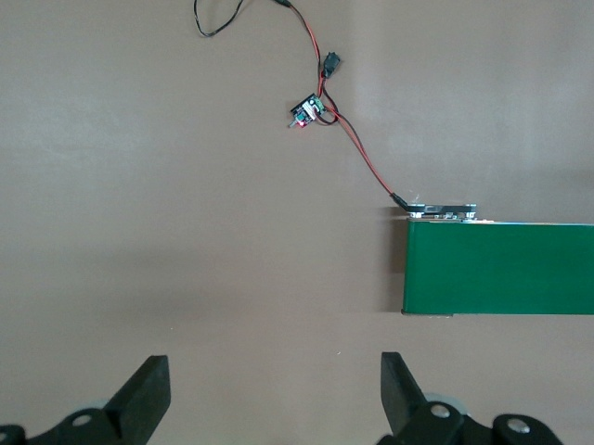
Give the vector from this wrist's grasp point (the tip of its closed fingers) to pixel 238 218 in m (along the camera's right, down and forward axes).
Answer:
(-0.095, -0.076, 0.457)

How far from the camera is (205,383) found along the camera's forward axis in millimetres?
655

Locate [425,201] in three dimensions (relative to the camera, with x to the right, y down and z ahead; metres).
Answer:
(0.218, -0.043, 0.624)

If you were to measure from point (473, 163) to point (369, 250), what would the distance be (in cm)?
23.4

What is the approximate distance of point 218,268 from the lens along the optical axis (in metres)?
0.63

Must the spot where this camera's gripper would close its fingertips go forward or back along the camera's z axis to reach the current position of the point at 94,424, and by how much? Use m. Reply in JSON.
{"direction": "back", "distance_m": 0.063}

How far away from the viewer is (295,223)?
624 millimetres

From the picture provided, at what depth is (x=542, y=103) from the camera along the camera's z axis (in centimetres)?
60.9

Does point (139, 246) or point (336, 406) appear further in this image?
point (336, 406)

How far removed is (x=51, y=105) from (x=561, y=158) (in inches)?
34.32

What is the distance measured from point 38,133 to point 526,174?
32.86 inches

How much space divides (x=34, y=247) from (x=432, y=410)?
28.08 inches

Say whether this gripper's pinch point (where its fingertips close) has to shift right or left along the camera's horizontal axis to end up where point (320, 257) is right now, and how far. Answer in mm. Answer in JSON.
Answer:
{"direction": "right", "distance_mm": 46}

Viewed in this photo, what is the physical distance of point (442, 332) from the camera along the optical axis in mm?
655

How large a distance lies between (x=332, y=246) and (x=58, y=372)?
1.786 ft

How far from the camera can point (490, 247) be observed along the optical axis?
0.57m

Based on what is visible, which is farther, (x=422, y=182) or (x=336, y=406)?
(x=336, y=406)

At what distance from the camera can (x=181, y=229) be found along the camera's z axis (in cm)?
62.1

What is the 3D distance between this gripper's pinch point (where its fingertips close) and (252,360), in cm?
52.6

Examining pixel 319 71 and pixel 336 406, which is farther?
pixel 336 406

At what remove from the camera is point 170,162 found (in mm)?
606

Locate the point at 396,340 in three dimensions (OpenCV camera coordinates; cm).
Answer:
(17.7, 20.9, 65.5)

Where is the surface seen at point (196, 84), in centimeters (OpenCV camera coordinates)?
(-17.1, -23.4, 59.1)

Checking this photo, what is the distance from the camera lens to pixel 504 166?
2.035ft

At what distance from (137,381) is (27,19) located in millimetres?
699
